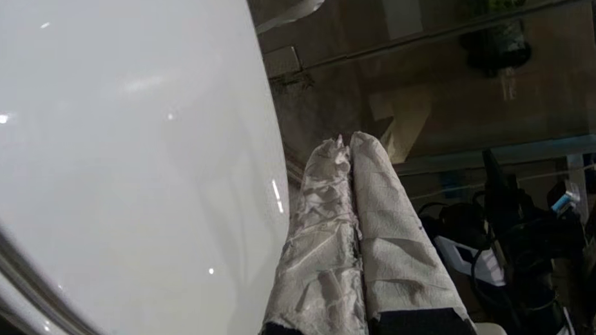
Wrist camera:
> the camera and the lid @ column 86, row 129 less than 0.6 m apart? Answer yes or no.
yes
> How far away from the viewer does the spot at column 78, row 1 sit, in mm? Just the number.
348
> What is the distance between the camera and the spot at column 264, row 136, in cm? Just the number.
55.9
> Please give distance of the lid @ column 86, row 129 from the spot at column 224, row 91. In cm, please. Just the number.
19.0
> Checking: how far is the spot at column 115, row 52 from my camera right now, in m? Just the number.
0.370
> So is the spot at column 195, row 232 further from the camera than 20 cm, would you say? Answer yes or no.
yes
